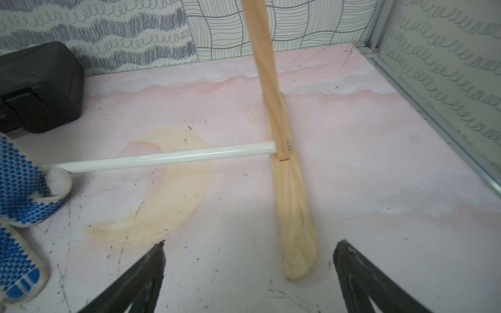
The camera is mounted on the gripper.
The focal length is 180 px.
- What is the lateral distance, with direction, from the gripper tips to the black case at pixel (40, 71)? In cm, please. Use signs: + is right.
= -30.6
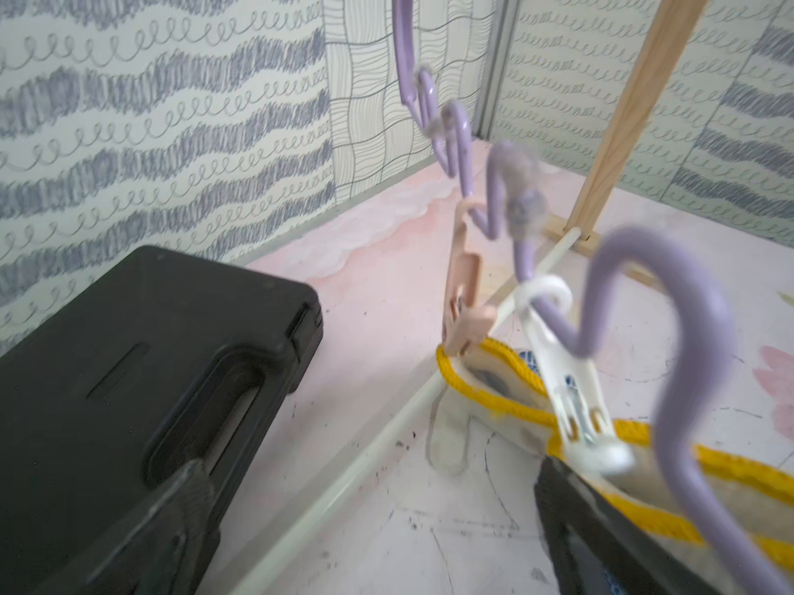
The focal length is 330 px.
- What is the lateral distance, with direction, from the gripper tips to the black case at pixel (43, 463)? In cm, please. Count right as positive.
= -17.9
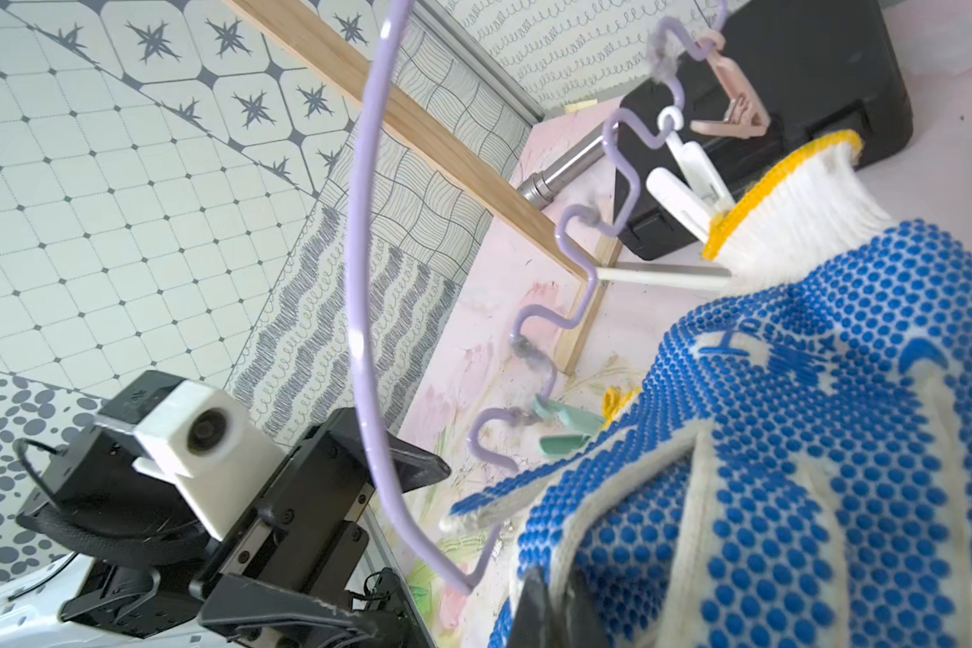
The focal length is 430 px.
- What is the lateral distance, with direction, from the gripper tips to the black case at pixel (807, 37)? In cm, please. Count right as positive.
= 19.7
